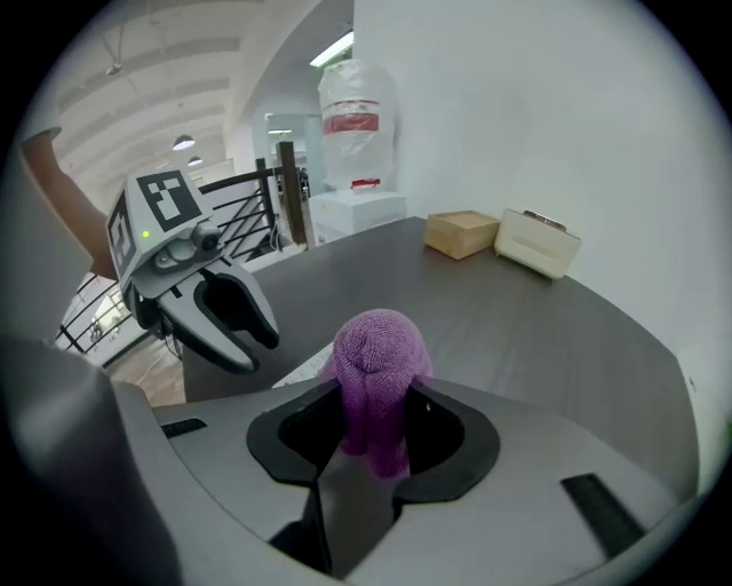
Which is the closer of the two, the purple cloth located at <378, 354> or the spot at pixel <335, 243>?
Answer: the purple cloth located at <378, 354>
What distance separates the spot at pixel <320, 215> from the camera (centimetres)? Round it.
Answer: 63cm
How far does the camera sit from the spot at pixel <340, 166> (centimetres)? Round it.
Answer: 50cm
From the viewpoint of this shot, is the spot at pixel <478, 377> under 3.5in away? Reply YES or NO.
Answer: NO
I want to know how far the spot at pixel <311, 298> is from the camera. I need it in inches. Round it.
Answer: 11in
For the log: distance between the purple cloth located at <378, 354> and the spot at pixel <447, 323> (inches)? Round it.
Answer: 8in
